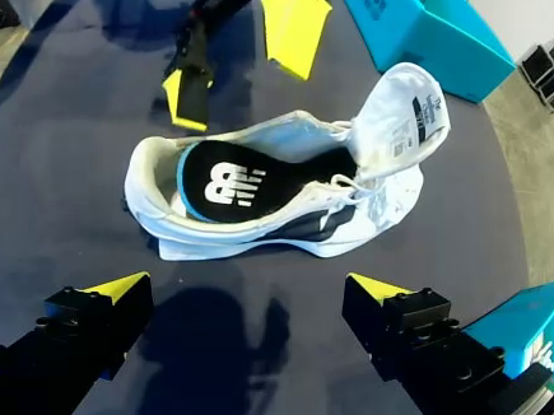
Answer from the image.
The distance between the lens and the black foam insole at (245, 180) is 186 mm.
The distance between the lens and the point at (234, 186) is 182 mm.
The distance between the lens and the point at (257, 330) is 234 mm.
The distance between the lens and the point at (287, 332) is 239 mm.
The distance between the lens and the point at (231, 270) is 243 mm.
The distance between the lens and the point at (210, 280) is 237 mm.
